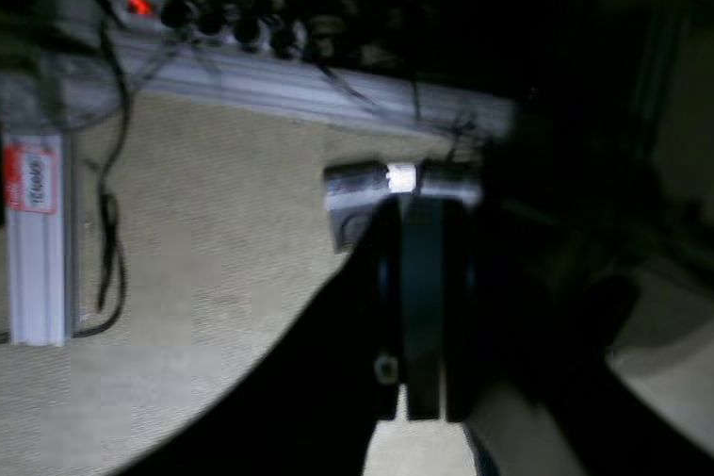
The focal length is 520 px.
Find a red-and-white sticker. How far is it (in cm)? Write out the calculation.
Position in the image: (32, 176)
Edge pixels: (31, 149), (31, 211)
Size in the image = 211 − 149 = 62 px
Physical size ≈ 7.7 cm
Depth = focal length × physical size ÷ size in the image = 520 × 7.7 ÷ 62 = 64.6 cm
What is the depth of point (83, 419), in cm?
83.5
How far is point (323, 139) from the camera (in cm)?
79.4
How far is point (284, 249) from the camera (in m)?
0.83
